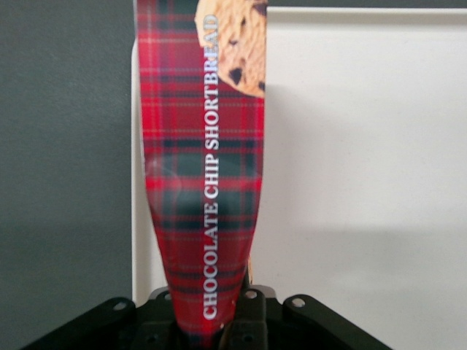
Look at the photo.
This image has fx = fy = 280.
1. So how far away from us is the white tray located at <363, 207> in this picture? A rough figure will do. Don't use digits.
Two hundred four millimetres.
